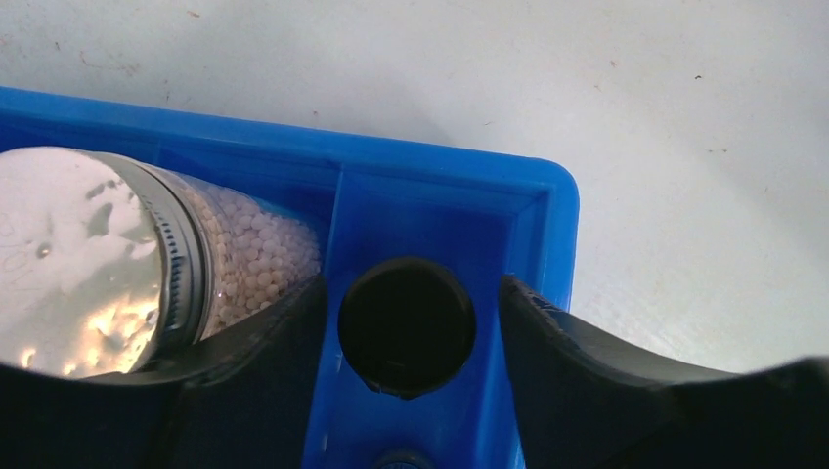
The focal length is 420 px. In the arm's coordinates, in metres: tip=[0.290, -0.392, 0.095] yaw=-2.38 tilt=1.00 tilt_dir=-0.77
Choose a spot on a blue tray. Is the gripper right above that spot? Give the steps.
Blue tray: pixel (424, 217)
Where the gripper would land: (412, 285)
Gap right in the picture ≈ 0.002 m
Gap up in the picture ≈ 0.037 m
Picture right, in the arm's axes = (cos(yaw), sin(yaw)) = (cos(-2.38), sin(-2.38)) = (-0.724, -0.690)
Picture up, in the arm's axes = (-sin(yaw), cos(yaw)) = (0.690, -0.724)
Move = gap right · picture right + gap up · picture up = 0.002 · (-0.724, -0.690) + 0.037 · (0.690, -0.724) = (0.024, -0.028) m
Goal = tip + move = (0.290, -0.392) + (0.024, -0.028) = (0.314, -0.420) m
Length of the move = √(0.024² + (-0.028)²) = 0.037 m
Lined up (within 0.02 m)? 0.037 ≥ 0.02, so no
